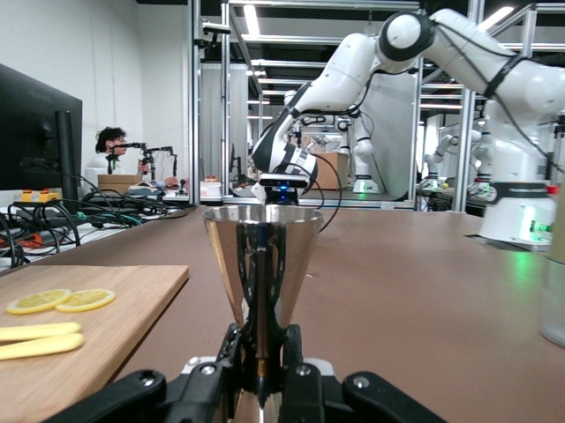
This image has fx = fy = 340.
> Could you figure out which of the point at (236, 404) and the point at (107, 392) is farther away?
point at (236, 404)
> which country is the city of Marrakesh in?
Marrakesh is in Morocco.
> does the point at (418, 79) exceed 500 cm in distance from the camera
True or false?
false
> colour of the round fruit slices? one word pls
Yellow
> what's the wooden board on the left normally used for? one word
Cutting
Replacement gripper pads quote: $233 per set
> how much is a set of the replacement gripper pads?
A set costs $233.
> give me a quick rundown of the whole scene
A gripper is holding a shiny metal cup over a brown table, with a wooden board carrying two citrus slices and a pair of yellow-handled tongs or similar on the left. A white robot arm stands across the table, with more arms and metal framing behind it. There's also a monitor, a tangle of cables and a person with dark hair in the background on the left.
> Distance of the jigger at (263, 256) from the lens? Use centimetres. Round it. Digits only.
11
